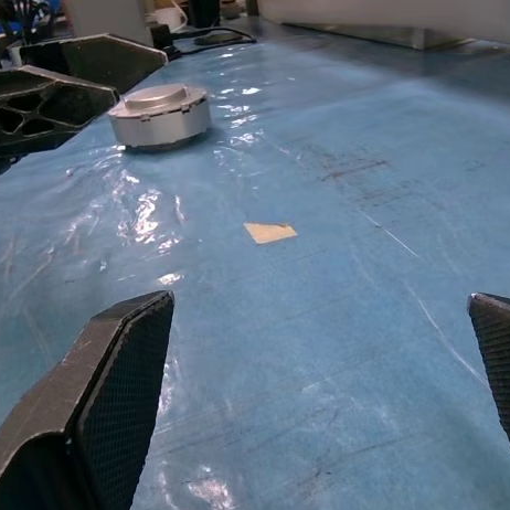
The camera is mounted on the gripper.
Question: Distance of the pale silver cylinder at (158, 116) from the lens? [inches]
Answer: Looks like 14.2 in.

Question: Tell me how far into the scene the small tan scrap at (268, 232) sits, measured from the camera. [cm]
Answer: 25.5 cm, roughly.

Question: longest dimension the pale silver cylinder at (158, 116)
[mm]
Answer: 84 mm.

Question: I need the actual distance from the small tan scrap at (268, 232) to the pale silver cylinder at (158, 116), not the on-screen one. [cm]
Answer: Estimated: 17.6 cm.

